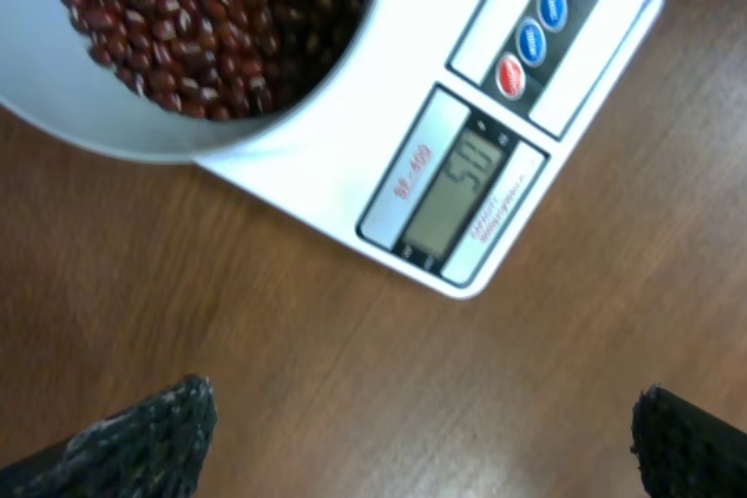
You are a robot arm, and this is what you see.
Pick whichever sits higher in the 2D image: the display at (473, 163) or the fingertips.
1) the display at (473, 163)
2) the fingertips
1

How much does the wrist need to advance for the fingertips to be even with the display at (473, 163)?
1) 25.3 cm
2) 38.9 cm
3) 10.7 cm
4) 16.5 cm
3

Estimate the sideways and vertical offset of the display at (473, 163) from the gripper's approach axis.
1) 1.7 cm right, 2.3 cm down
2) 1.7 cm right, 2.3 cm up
2

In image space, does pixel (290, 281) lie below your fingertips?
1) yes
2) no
2

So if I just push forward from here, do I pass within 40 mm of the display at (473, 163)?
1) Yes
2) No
1

